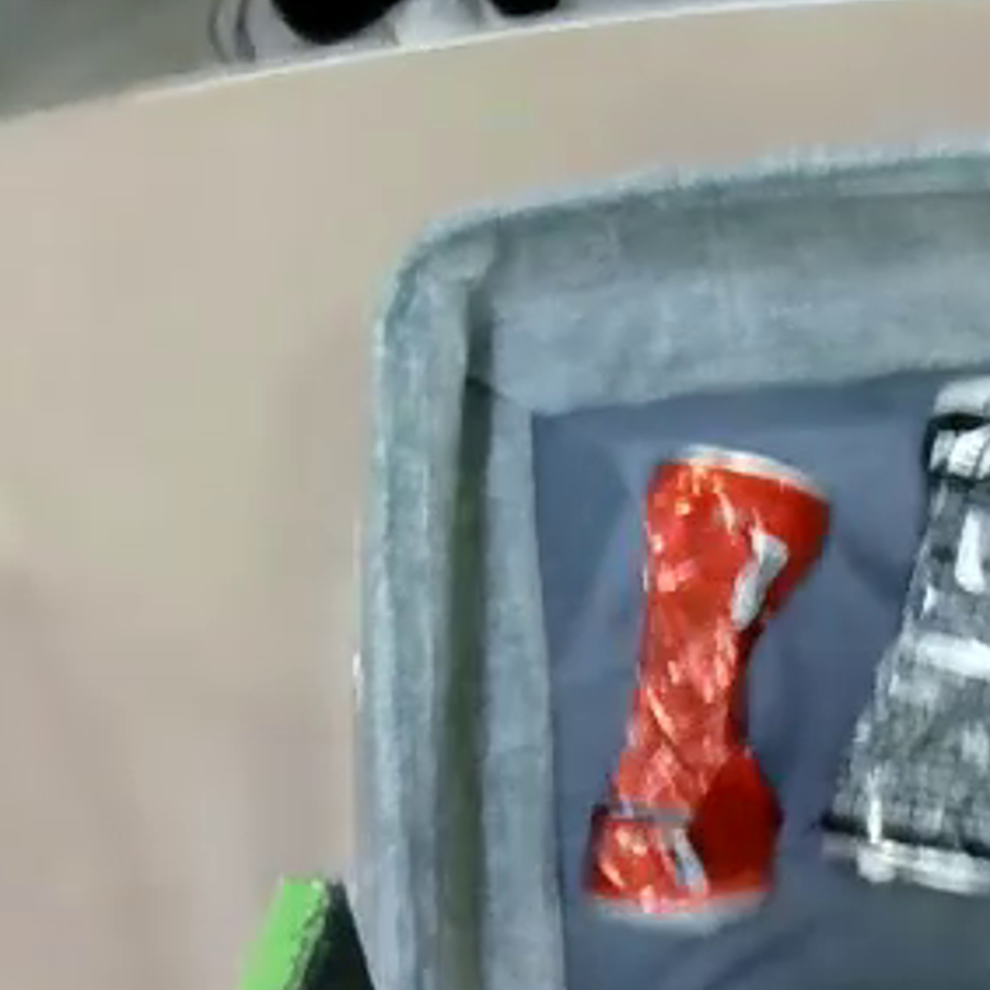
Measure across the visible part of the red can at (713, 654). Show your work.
Real size: about 12.0 cm
Edge pixels: (673, 915), (745, 456)
Size in the image = sqrt((745 - 673)^2 + (915 - 456)^2) = 465 px
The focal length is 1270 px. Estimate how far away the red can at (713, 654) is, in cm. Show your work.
Depth = focal length * real size / size in the image = 1270 * 12.0 / 465 = 32.8 cm
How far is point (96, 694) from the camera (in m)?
0.423
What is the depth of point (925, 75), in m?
0.396
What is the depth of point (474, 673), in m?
0.374
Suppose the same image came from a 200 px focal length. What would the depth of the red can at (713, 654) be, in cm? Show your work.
Depth = focal length * real size / size in the image = 200 * 12.0 / 465 = 5.2 cm
